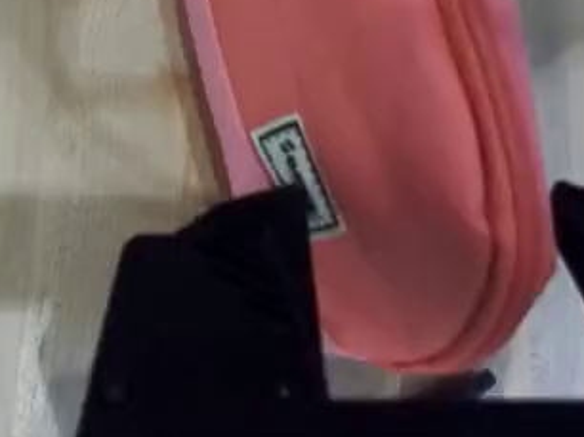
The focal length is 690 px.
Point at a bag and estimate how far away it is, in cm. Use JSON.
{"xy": [354, 31], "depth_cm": 18.0}
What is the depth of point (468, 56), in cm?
16.6
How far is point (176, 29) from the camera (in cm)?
24.5
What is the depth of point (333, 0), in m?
0.184
